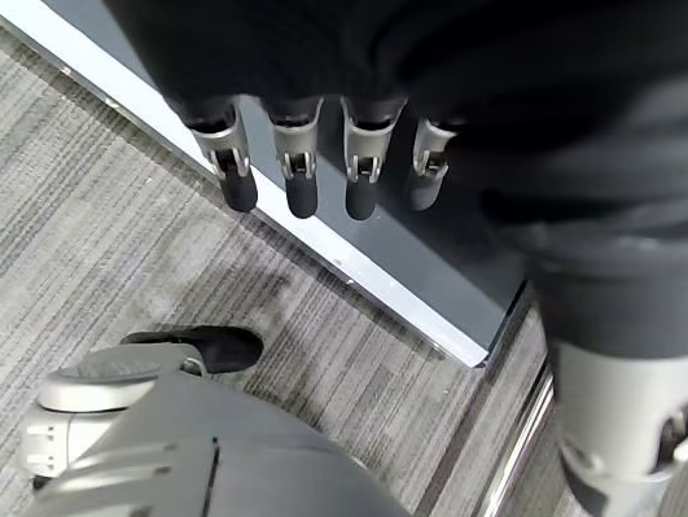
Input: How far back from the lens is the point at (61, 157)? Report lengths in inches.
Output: 22.4
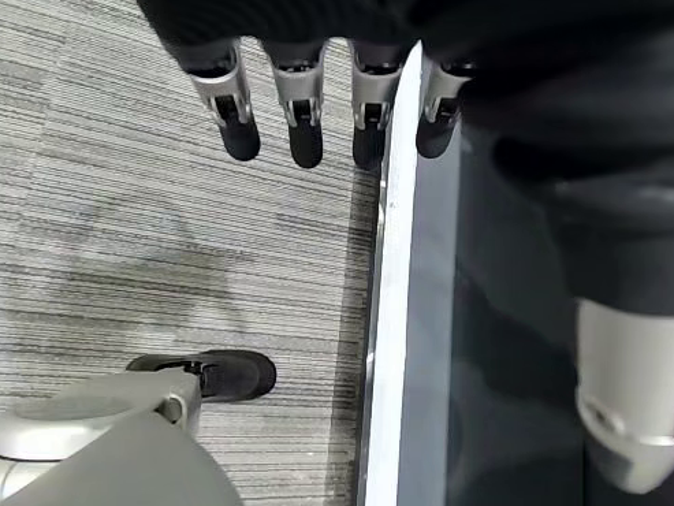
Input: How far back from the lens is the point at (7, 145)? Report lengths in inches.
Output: 22.2
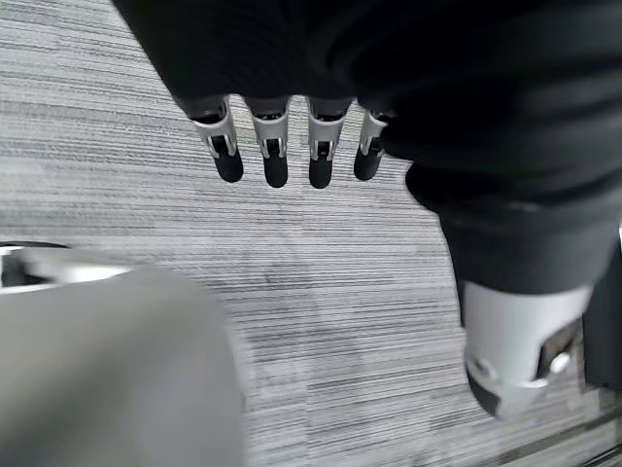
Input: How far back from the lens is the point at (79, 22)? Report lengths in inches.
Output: 22.1
